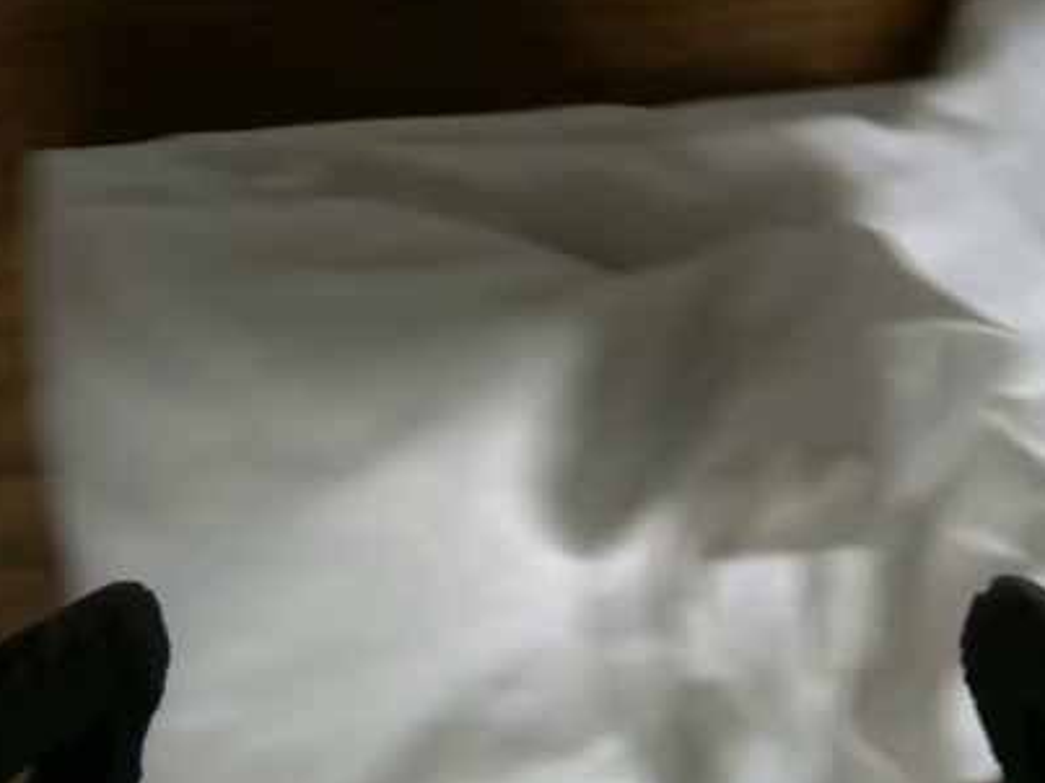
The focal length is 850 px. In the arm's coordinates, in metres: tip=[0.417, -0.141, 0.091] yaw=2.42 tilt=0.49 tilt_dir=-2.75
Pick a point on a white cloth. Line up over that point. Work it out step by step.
White cloth: pixel (553, 470)
Spot straight below the gripper: (471, 474)
Error right in the image ≈ 0.017 m
Error up in the image ≈ 0.000 m
Image right, in the arm's axes = (cos(yaw), sin(yaw)) = (cos(2.42), sin(2.42)) = (-0.751, 0.661)
Image up, in the arm's axes = (-sin(yaw), cos(yaw)) = (-0.661, -0.751)
Move = error right * image right + error up * image up = 0.017 * (-0.751, 0.661) + 0.000 * (-0.661, -0.751) = (-0.013, 0.011) m
Goal = tip + move = (0.417, -0.141) + (-0.013, 0.011) = (0.404, -0.130) m
Length of the move = sqrt((-0.013)^2 + 0.011^2) = 0.017 m
Lined up already (within 0.02 m)? 0.017 < 0.02, so yes
